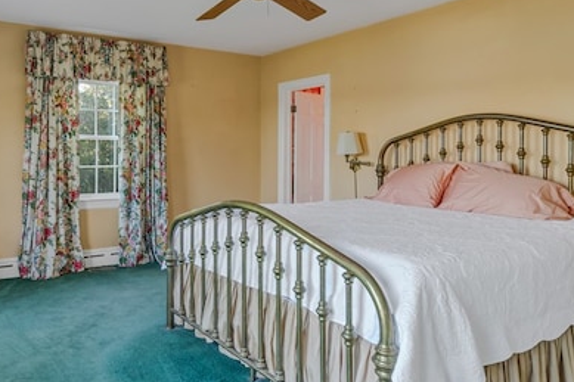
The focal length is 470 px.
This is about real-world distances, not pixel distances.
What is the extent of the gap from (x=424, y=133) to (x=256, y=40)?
6.84 feet

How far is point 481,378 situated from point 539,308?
588 mm

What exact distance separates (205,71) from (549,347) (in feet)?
14.2

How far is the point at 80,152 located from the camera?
4672mm

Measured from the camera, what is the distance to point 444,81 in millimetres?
4037

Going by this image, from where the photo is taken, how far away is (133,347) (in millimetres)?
2889

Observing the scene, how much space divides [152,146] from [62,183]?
104cm

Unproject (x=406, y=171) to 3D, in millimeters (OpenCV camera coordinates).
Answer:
(942, -168, 3914)

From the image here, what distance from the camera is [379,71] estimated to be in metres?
4.53

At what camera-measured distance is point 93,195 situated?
4763mm

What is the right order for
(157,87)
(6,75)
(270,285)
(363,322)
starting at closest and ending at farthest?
(363,322)
(270,285)
(6,75)
(157,87)

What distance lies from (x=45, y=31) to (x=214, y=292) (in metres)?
3.28

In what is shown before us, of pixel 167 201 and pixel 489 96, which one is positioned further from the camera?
pixel 167 201

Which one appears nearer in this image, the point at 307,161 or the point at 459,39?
the point at 459,39

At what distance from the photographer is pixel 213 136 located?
5592mm

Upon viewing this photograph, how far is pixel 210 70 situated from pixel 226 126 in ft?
2.35

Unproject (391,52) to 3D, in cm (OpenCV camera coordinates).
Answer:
(95, -130, 441)

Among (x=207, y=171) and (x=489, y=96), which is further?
(x=207, y=171)

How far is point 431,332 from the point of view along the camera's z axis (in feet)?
5.87

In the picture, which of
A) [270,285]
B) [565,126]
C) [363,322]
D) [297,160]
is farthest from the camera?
[297,160]

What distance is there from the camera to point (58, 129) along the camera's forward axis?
14.2 ft

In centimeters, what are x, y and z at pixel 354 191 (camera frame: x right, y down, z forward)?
(66, -1, 486)

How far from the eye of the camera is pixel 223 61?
558cm
